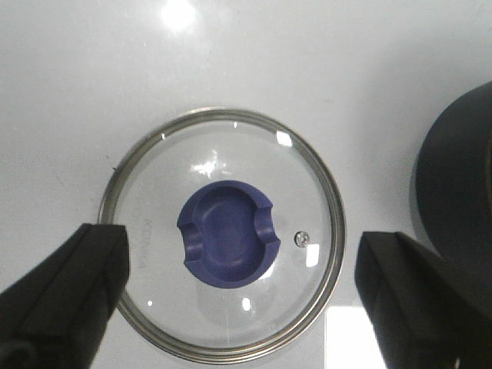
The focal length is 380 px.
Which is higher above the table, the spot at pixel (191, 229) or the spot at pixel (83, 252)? spot at pixel (83, 252)
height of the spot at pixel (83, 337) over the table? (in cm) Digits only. 18.6
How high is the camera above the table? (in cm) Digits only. 27.3
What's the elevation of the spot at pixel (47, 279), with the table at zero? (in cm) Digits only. 17.9
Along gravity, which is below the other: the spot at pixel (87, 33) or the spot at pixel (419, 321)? spot at pixel (87, 33)
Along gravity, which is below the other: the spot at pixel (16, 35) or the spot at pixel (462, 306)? spot at pixel (16, 35)
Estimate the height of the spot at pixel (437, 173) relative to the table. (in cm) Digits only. 2.9
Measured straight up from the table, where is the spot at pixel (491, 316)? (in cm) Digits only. 20.2
